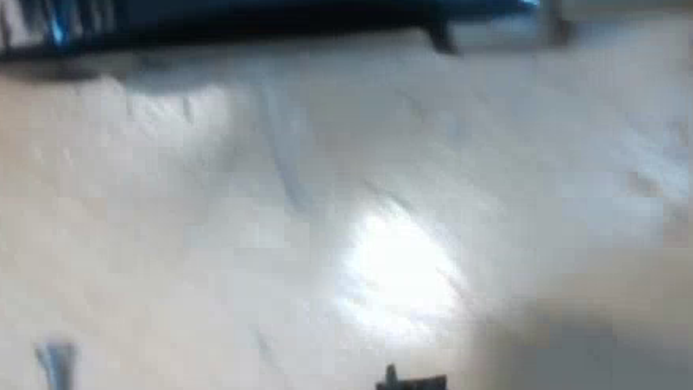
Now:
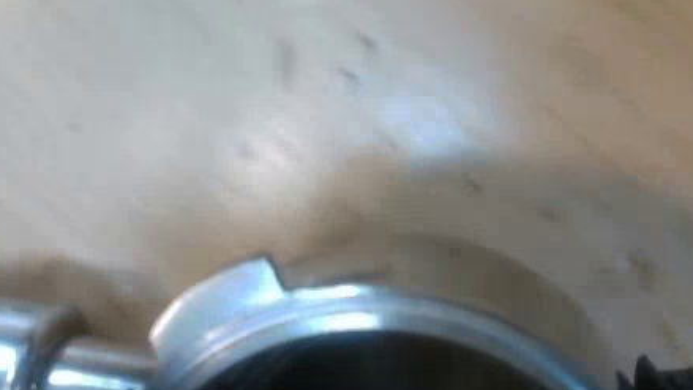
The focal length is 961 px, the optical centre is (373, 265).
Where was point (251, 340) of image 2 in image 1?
out of view
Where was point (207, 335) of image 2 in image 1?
out of view
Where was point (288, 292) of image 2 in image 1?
out of view
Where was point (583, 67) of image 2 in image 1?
out of view
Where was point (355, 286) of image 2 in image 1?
out of view
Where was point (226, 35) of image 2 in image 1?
out of view
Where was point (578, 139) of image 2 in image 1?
out of view
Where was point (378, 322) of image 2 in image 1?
out of view
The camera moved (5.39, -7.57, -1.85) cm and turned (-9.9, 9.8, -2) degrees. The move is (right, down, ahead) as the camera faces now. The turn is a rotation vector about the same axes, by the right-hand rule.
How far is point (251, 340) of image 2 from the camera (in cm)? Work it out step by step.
Same point in image 1: out of view, so can't triangulate
Estimated depth ≈ 9.5 cm
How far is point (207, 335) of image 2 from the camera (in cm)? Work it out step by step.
Same point in image 1: out of view, so can't triangulate
Estimated depth ≈ 9.7 cm
